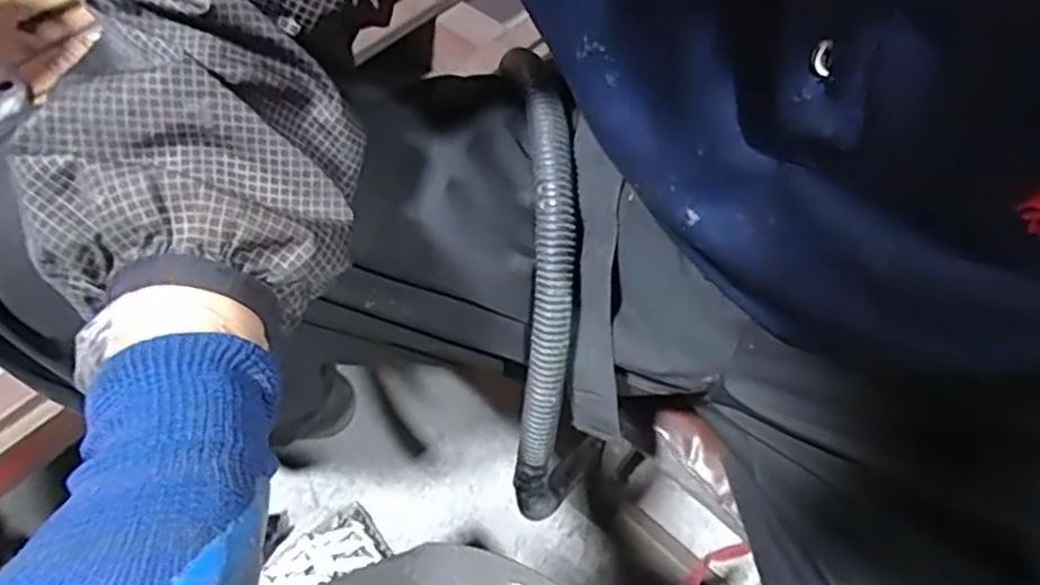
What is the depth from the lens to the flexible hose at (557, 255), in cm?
40.9
